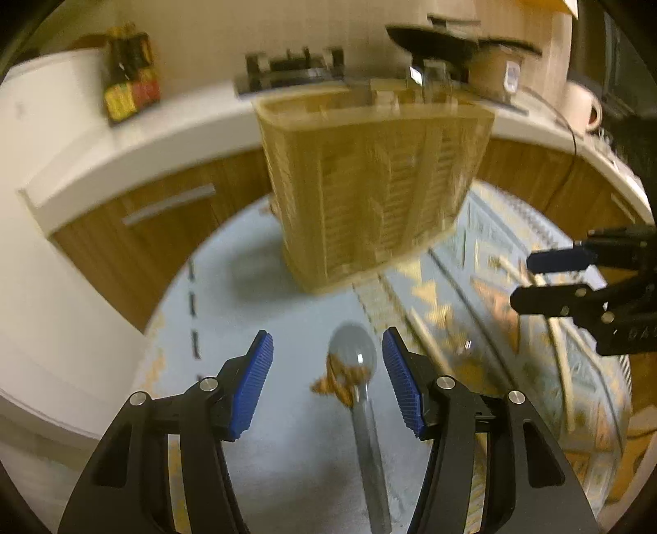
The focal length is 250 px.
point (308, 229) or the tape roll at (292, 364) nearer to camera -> I don't see any tape roll in this image.
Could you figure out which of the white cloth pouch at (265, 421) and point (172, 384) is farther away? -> The camera can't see the white cloth pouch from here.
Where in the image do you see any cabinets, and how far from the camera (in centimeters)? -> (164, 221), 29.2 cm
